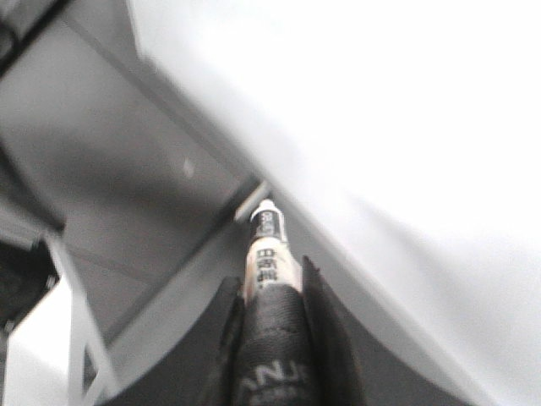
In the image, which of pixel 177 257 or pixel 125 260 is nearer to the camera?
pixel 125 260

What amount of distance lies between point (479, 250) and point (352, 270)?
16.7cm

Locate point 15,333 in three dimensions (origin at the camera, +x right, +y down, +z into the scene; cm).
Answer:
(-30.2, 16.8, 50.3)

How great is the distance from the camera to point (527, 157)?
219 mm

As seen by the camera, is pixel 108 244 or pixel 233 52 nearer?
pixel 233 52

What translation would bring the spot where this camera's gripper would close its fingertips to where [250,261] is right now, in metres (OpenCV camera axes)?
(-0.008, -0.012, 0.007)

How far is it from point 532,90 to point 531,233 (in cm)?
8.0

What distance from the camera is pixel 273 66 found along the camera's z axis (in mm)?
412

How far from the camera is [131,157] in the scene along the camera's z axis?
3.162 feet

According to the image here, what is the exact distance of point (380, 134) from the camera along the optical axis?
313 millimetres

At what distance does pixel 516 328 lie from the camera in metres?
0.272

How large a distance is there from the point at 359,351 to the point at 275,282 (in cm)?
3.5

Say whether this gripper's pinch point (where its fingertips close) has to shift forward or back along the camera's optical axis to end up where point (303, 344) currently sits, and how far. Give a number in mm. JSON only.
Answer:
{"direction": "back", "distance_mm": 39}

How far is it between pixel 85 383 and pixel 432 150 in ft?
1.598

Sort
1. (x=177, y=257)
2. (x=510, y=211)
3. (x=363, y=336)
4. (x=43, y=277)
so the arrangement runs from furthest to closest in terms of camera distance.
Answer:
(x=177, y=257)
(x=43, y=277)
(x=510, y=211)
(x=363, y=336)

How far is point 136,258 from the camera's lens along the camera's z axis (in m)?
1.203

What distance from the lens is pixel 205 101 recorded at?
0.613m

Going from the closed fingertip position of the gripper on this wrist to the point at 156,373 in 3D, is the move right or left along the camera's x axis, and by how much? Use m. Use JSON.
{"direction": "left", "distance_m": 0.021}

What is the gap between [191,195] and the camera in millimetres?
1157

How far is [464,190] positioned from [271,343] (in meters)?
0.224

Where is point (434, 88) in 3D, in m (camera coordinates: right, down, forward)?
(0.101, -0.064, 0.255)

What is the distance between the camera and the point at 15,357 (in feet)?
1.639

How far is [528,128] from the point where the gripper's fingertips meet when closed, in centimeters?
17.5

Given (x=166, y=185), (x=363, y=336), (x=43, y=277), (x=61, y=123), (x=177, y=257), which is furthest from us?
(x=177, y=257)

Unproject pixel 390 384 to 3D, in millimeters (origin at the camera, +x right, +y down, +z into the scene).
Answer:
(19, 29, 65)

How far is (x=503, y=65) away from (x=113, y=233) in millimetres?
1031
